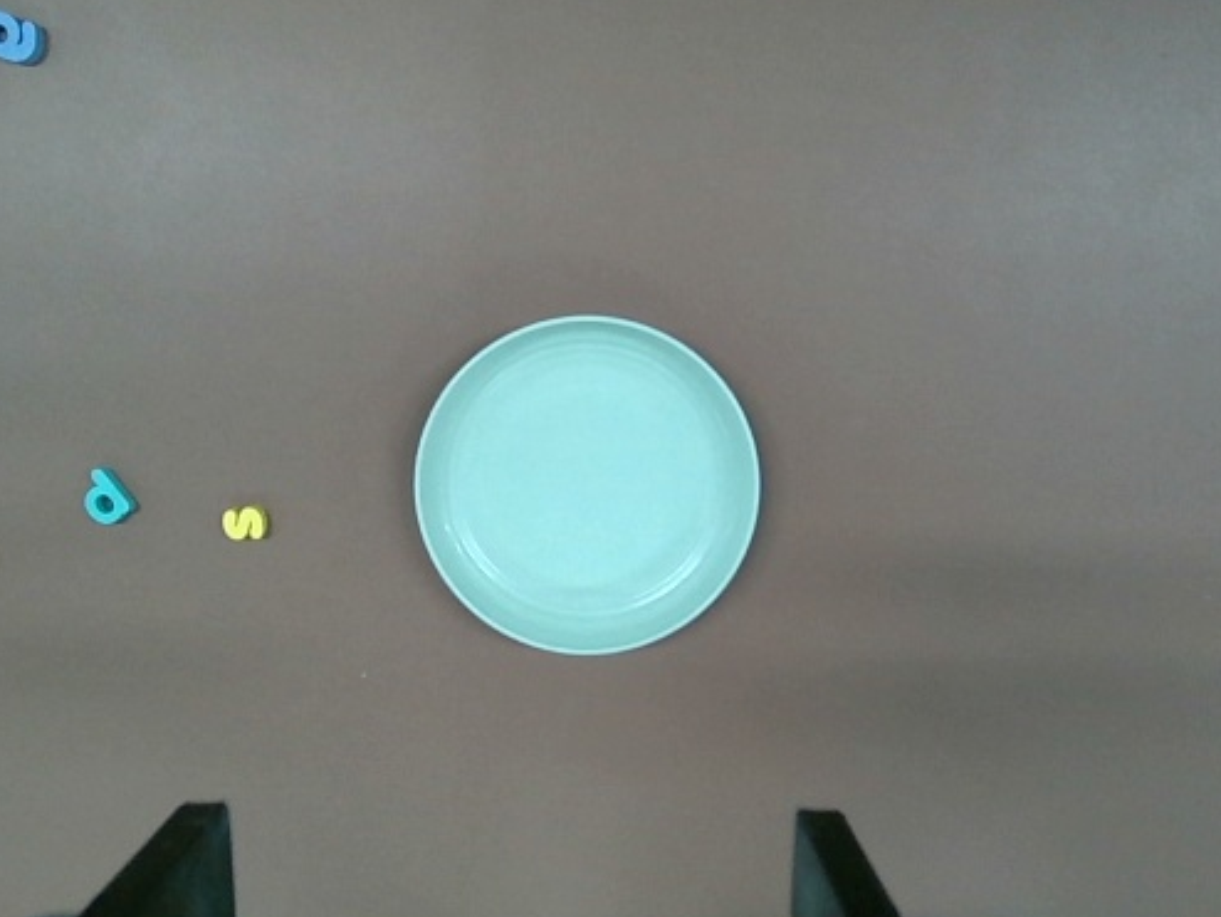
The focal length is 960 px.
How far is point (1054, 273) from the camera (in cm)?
54.6
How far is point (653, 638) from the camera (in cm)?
56.6
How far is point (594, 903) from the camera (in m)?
0.622
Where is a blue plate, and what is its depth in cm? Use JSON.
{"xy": [587, 468], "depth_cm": 56.7}
